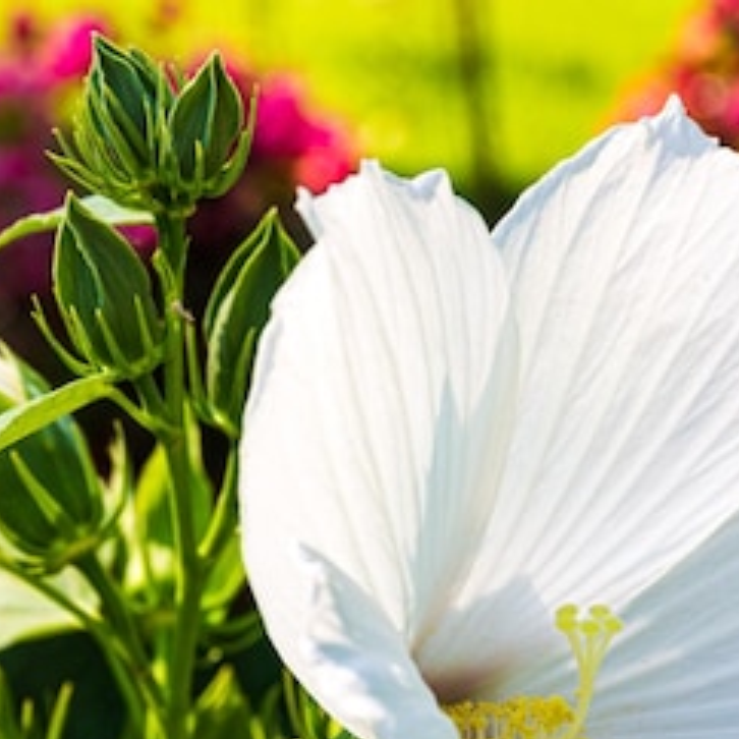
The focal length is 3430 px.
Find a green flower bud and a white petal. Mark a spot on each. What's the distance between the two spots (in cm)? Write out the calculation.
Green flower bud: at (32, 468), depth ≈ 54.3 cm
White petal: at (645, 367), depth ≈ 51.5 cm
Offset across the image ≈ 9.5 cm
Depth offset = 54.3 − 51.5 = 2.8 cm
Straight-line distance = √(offset across the image² + depth offset²) = √(9.5² + 2.8²) = 9.9 cm
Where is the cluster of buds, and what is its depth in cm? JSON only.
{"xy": [154, 132], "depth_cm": 49.9}
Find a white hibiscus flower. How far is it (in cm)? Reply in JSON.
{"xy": [658, 569], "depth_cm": 52.2}
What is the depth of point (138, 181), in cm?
50.2
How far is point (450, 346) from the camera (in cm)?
49.3
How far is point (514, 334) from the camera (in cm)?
50.7
